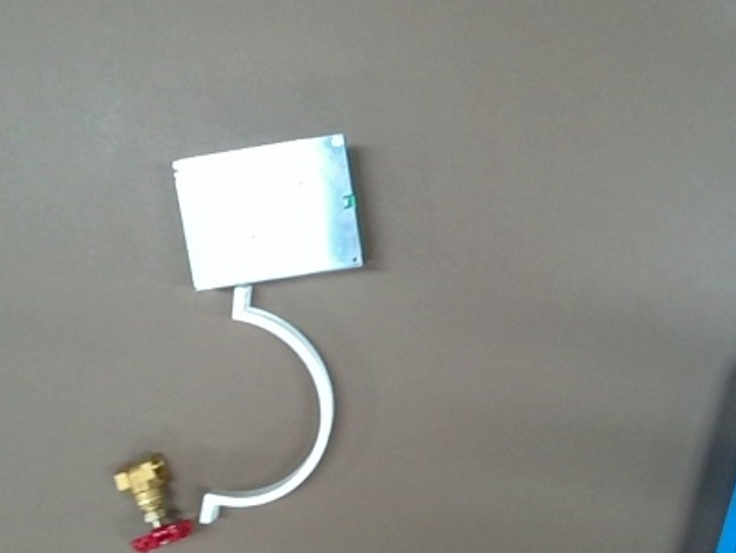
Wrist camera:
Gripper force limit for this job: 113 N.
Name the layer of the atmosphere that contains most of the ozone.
The stratosphere
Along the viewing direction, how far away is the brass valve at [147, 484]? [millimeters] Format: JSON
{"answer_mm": 570}
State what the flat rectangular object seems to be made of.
Metal
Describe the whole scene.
Three objects lie close together on a plain brownish-grey surface: a flat silvery rectangular box, a curved pale half-ring bracket and a small brass valve with a red handle. The right side of the surface is mostly empty, with a dark strip and a bit of blue at the lower right edge.
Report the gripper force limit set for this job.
The gripper force limit is 113 N.
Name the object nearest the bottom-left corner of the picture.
A valve with a red handle
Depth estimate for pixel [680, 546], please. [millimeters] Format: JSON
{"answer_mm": 568}
